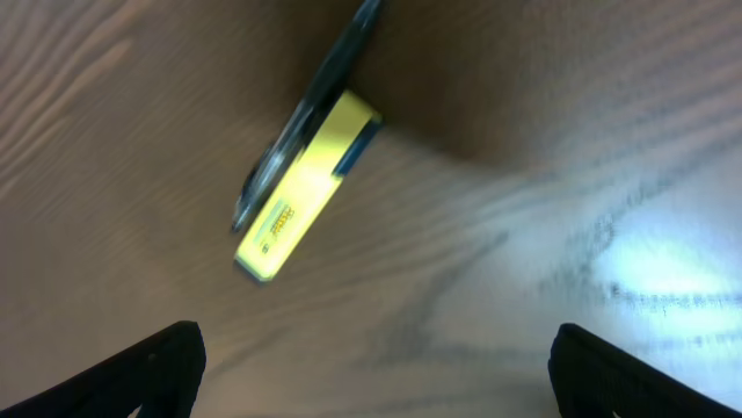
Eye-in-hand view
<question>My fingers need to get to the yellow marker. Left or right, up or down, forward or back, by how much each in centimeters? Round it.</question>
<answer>2 centimeters left, then 1 centimeter up, then 9 centimeters forward</answer>
